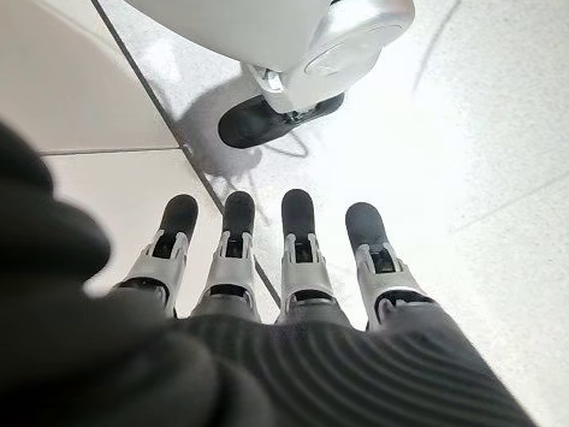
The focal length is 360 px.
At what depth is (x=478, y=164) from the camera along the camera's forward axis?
509 mm

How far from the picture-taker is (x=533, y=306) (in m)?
0.53

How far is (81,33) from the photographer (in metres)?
0.36

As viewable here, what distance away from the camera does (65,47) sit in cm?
31.7

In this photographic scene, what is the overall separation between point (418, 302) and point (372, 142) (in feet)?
1.46

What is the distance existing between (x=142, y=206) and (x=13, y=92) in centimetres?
12.7

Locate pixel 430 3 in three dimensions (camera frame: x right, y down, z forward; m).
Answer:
(0.185, -0.271, 0.485)

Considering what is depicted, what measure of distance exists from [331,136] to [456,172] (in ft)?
0.56

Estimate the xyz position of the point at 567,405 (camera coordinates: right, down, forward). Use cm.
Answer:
(38.6, 26.5, 54.0)

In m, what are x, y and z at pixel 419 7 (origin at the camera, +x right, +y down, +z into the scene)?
(0.172, -0.266, 0.486)

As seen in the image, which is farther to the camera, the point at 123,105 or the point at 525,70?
the point at 525,70

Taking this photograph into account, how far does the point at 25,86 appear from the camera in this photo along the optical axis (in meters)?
0.23

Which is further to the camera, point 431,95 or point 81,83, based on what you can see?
point 431,95

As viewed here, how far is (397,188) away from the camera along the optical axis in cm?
51.7

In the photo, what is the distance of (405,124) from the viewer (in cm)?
50.5

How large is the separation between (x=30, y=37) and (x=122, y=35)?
252 millimetres

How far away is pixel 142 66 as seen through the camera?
1.624ft

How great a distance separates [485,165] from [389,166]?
4.71 inches

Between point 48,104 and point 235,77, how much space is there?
29.4cm

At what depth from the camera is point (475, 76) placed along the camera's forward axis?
49.4 centimetres

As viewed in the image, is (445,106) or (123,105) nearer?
(123,105)
